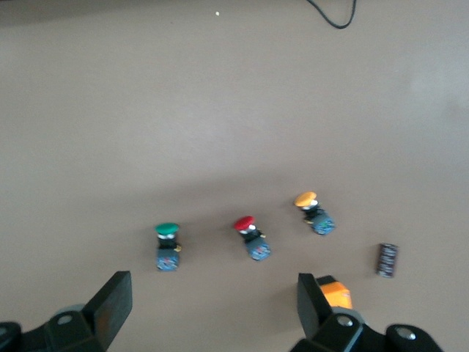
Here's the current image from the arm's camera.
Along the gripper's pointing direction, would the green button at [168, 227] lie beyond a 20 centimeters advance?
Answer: Yes
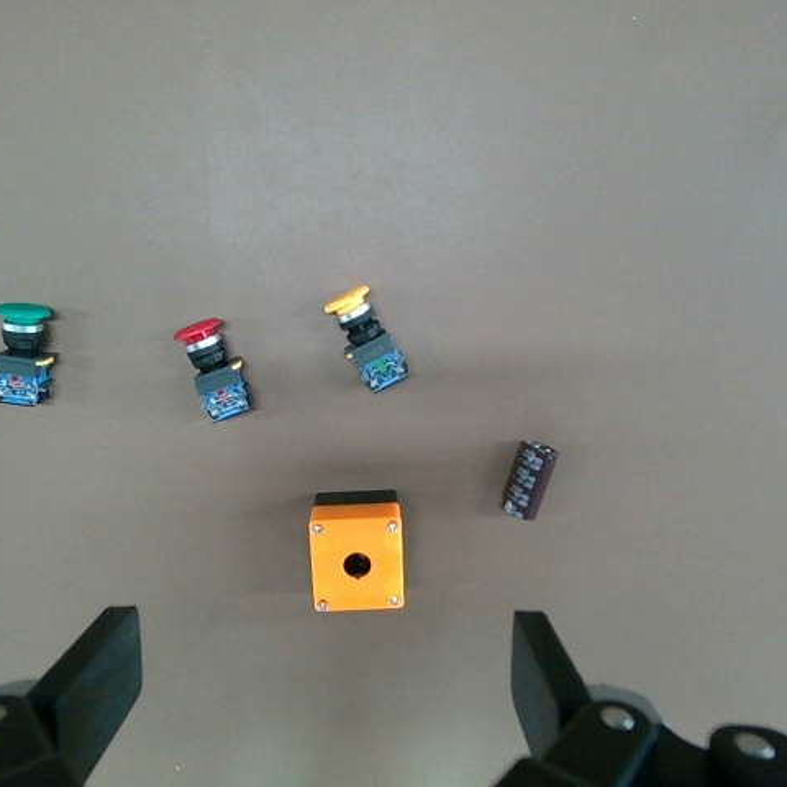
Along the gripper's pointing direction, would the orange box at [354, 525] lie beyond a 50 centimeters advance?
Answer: No
